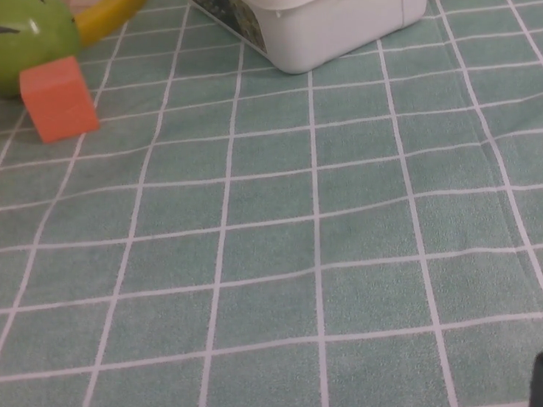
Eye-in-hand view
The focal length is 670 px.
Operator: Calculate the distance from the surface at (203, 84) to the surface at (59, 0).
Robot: 0.114 metres
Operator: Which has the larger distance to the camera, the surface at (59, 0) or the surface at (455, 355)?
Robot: the surface at (59, 0)
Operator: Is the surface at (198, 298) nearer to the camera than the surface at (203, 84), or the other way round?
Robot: the surface at (198, 298)
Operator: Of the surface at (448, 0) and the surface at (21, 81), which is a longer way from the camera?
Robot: the surface at (448, 0)
